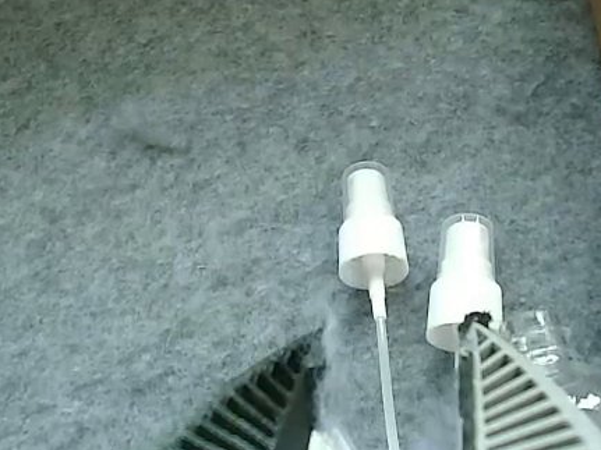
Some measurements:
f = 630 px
1. For pixel column 39, row 408 and pixel column 557, row 357, which is farther from the camera?
Pixel column 39, row 408 is the more distant one.
2. Next: depth of pixel column 276, row 304 minus depth of pixel column 591, row 364. Answer in inches.
1.5 inches farther.
3. For this image, determine the depth of pixel column 201, row 393. Answer in inches.
I'd say 8.2 inches.
4. how far away is pixel column 420, row 284 from the camera in this shot
Answer in inches.
It's roughly 8.2 inches from the lens.
5. What's the distance from my viewpoint to pixel column 458, row 163, in inches?
It's roughly 9.0 inches from the lens.
6. distance from pixel column 276, row 304 to pixel column 458, row 163, in inches?
My estimate is 3.3 inches.
